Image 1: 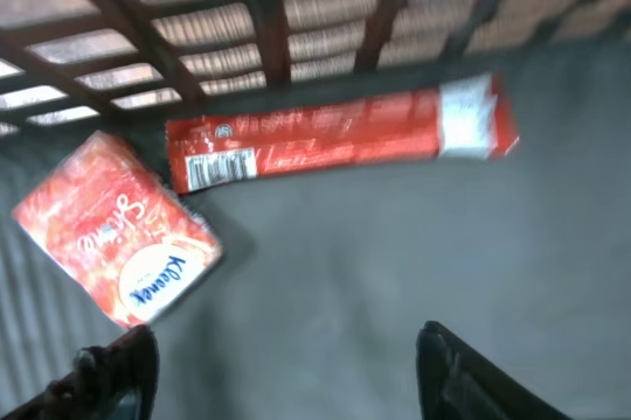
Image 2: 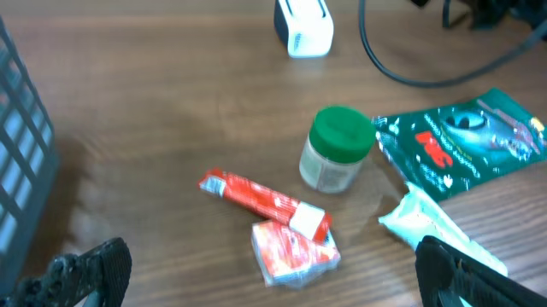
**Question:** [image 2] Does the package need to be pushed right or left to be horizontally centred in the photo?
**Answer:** left

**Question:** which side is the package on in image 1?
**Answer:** left

